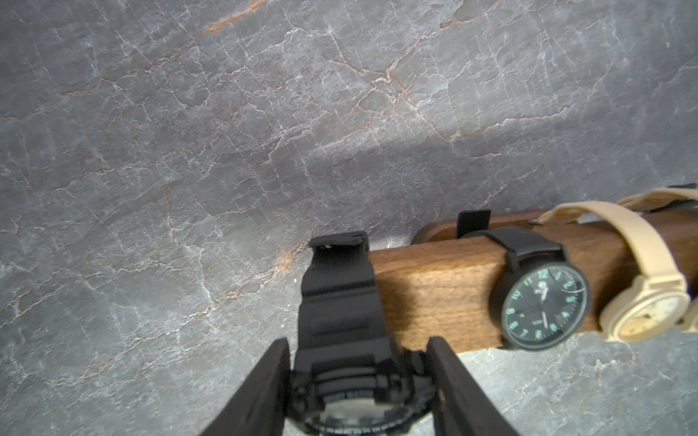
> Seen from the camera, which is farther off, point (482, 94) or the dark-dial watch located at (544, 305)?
Point (482, 94) is more distant.
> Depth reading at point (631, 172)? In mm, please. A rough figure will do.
Its depth is about 200 mm.
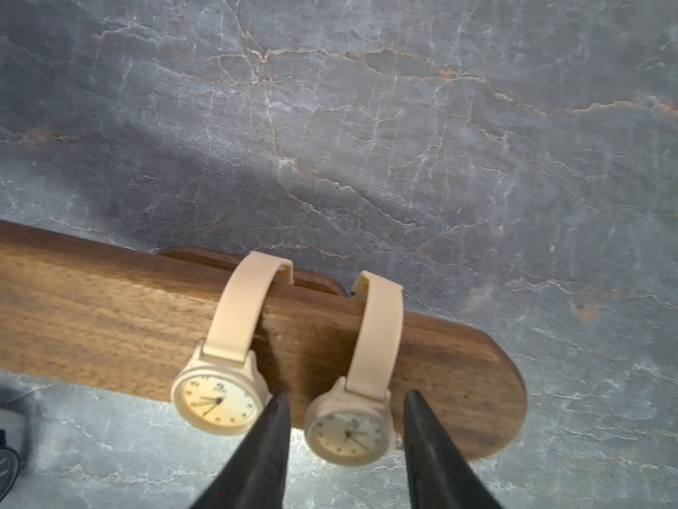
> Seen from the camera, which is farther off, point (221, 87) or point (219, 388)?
Point (221, 87) is more distant.
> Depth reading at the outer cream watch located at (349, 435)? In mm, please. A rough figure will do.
Its depth is about 102 mm.
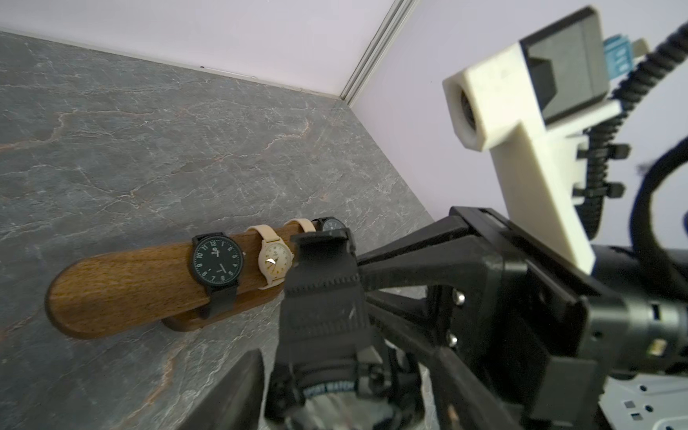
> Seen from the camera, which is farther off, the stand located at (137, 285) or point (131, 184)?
Point (131, 184) is more distant.
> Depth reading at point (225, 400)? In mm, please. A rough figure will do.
Its depth is about 69 mm.
